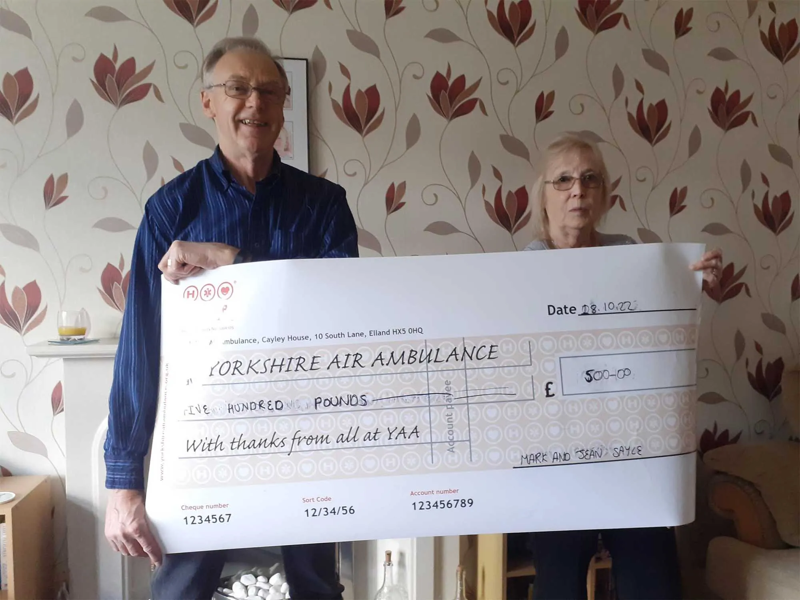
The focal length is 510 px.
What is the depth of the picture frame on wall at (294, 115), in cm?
157.5
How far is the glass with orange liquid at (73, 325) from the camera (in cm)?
147.9
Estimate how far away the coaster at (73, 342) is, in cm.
144.0
